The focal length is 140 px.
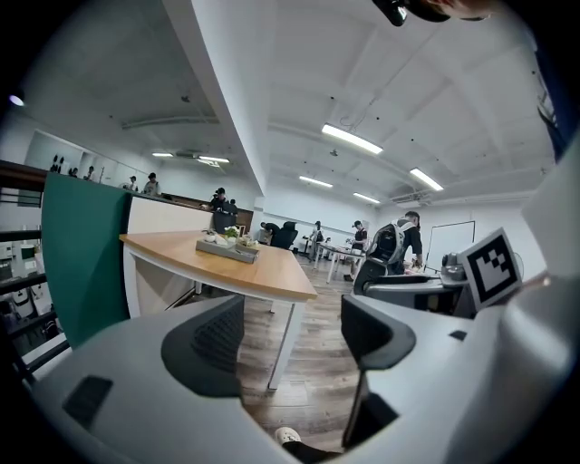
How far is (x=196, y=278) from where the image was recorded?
0.476 m

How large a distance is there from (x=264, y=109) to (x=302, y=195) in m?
3.718

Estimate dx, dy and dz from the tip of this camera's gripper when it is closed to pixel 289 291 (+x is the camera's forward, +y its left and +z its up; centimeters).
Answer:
(39.5, 1.8, -17.9)

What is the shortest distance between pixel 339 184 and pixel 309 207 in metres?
1.661

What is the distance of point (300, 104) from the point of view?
225.3cm

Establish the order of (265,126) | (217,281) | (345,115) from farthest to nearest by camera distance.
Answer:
1. (265,126)
2. (345,115)
3. (217,281)

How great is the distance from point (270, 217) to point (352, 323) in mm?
5647

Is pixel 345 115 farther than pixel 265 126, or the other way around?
pixel 265 126

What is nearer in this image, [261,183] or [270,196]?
[261,183]

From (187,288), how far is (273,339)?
3.246 ft

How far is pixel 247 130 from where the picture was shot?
6.441 ft

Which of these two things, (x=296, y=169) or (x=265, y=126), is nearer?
(x=265, y=126)

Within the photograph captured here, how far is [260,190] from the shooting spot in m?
4.698

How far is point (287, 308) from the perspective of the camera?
5.335 ft

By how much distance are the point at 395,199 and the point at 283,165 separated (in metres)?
4.625

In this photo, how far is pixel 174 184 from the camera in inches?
184.23

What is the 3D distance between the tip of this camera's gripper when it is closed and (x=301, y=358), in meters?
1.225

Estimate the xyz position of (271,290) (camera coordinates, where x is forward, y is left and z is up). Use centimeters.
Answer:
(49.7, 7.9, -22.6)

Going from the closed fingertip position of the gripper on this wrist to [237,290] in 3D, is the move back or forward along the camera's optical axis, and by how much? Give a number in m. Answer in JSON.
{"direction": "forward", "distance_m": 0.385}

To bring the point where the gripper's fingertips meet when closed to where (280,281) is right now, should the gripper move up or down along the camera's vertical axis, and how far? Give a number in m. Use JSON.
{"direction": "down", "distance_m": 0.163}

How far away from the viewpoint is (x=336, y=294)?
7.524ft

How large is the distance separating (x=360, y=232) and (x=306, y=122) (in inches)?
124.89

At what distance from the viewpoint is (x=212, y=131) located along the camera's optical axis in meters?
3.227

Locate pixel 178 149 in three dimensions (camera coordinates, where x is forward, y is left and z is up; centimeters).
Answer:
(405.1, 455.5, 330.0)

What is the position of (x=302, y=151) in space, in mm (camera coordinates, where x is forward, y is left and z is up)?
(3920, -317, 2486)

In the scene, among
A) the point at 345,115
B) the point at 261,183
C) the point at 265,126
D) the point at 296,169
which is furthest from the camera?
the point at 296,169

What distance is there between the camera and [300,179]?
5.628m
